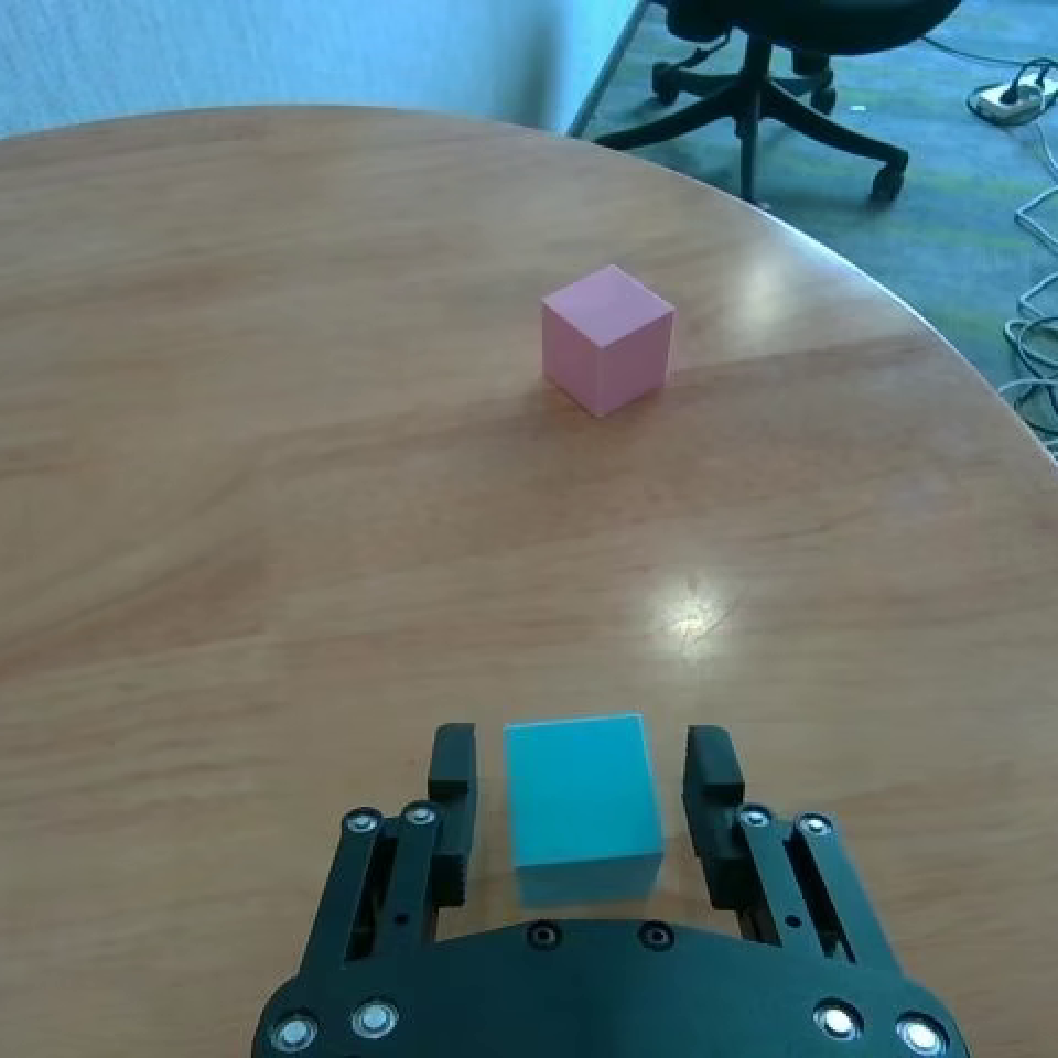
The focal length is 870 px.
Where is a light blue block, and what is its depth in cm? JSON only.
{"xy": [583, 810], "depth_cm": 17.2}
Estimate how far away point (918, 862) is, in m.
0.193
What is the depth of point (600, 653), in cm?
22.8
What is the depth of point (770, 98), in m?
1.637
